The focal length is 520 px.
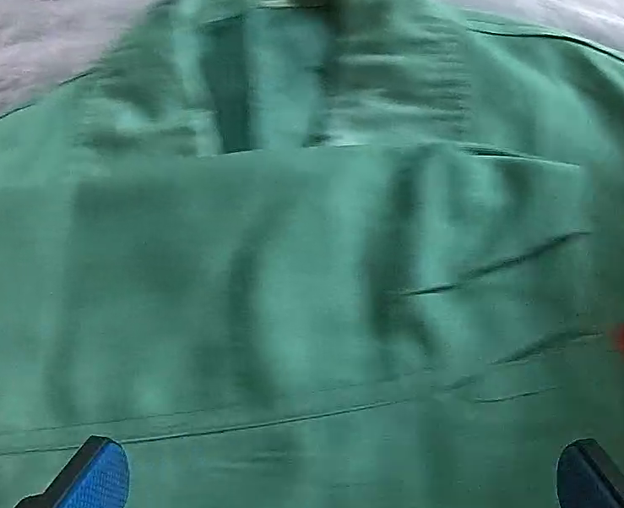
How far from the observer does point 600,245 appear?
0.183m

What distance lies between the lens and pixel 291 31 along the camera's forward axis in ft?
0.705

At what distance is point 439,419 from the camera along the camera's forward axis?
6.05 inches

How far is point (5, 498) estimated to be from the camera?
0.439 ft

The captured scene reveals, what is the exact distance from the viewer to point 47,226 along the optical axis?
0.594 feet

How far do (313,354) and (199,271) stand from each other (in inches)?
1.90

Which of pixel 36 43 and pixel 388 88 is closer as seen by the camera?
pixel 388 88

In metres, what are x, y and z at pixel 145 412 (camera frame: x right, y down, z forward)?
(-0.053, 0.049, 0.151)

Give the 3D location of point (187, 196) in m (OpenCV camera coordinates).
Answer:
(-0.045, -0.021, 0.185)

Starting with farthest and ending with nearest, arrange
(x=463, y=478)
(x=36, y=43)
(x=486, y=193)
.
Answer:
(x=36, y=43), (x=486, y=193), (x=463, y=478)

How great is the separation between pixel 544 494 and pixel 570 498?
0.188 feet

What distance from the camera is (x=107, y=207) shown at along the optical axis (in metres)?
0.183

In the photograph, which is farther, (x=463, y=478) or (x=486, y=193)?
(x=486, y=193)

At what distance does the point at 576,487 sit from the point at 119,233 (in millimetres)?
164

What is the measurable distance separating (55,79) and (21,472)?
9.18 inches

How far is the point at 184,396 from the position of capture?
0.503 feet

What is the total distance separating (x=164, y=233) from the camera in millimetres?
180

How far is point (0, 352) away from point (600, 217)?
0.238m

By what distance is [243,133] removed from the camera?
0.199m

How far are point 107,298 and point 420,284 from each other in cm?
10.9

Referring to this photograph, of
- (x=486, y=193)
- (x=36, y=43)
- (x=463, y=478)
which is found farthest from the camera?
(x=36, y=43)

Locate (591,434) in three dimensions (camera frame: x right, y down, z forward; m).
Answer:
(0.094, 0.060, 0.148)
